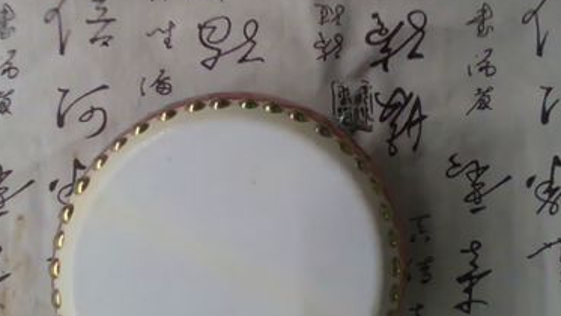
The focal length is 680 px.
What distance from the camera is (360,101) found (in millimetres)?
419

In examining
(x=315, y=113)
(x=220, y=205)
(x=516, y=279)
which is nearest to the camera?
(x=220, y=205)

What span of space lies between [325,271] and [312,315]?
2.0cm

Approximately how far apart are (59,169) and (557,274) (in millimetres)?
314

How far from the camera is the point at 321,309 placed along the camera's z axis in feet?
0.997

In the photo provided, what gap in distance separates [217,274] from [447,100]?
198mm

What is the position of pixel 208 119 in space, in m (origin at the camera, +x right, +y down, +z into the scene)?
(-0.033, -0.018, 0.312)

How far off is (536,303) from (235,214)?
0.217 meters

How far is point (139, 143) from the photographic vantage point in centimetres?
31.3

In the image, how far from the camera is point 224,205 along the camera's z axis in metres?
0.307

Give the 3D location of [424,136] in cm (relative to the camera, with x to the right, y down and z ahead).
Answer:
(9.0, -1.4, 42.2)

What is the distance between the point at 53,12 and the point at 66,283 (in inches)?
7.72

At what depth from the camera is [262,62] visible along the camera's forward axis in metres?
0.421

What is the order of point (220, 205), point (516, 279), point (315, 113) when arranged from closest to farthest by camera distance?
point (220, 205), point (315, 113), point (516, 279)

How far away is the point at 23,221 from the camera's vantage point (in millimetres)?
422

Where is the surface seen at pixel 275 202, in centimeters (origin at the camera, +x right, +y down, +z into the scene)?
(-0.2, 2.0, 30.7)

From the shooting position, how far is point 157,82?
426 mm

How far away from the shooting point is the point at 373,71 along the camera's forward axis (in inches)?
16.59

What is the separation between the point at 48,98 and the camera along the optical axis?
1.397ft

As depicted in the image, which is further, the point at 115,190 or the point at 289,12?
the point at 289,12

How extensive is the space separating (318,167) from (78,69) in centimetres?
19.4

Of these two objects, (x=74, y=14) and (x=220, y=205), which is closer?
(x=220, y=205)
